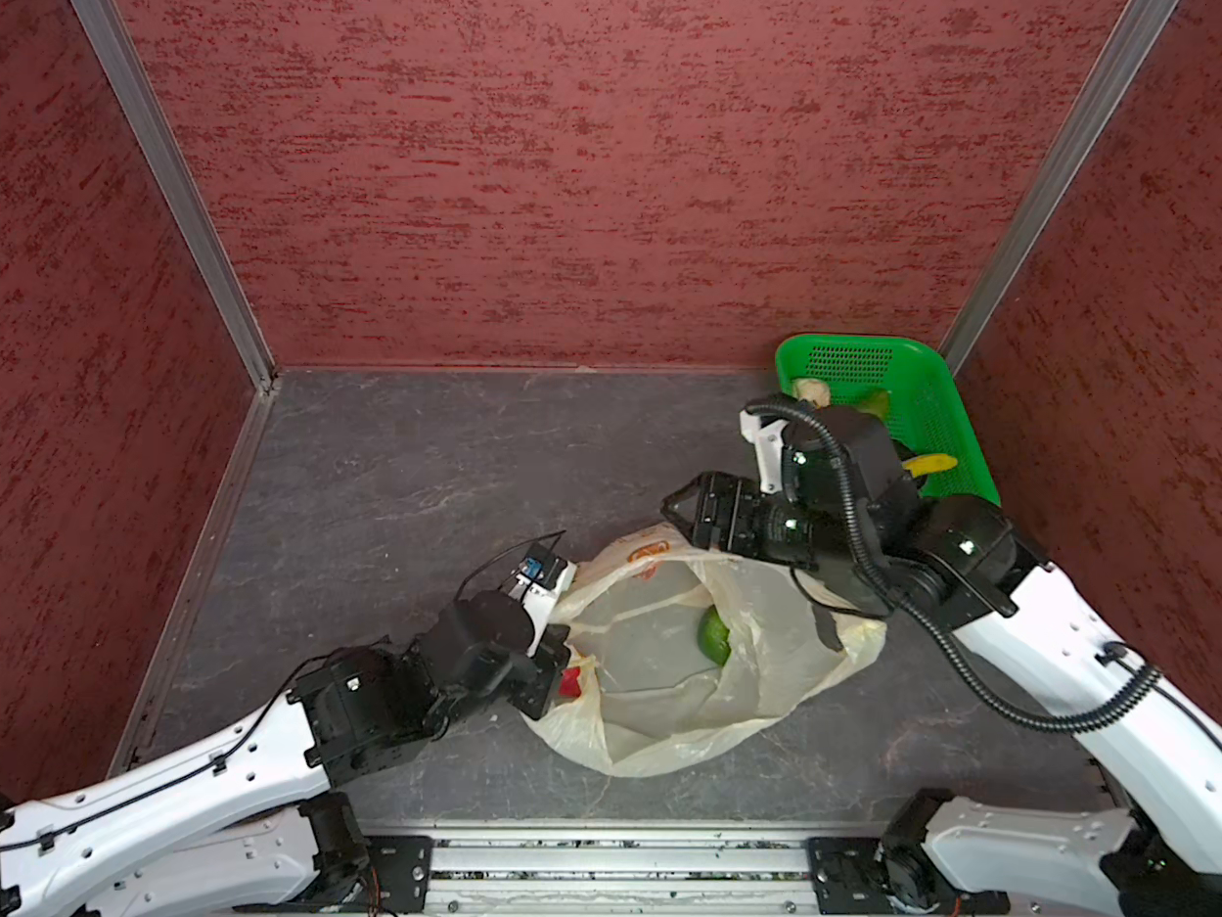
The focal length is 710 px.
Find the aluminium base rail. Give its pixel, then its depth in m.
(724, 876), 0.766 m
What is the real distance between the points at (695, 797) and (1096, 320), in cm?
78.9
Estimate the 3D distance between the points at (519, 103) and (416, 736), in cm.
75.4
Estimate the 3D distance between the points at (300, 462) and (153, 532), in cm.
22.7
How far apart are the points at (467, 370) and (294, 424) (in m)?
0.299
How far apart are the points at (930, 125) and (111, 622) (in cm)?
121.9
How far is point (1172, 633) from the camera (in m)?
0.796
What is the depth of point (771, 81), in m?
0.884
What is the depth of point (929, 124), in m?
0.934
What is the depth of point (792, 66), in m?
0.870
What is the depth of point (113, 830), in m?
0.432
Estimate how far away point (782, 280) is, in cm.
112.2
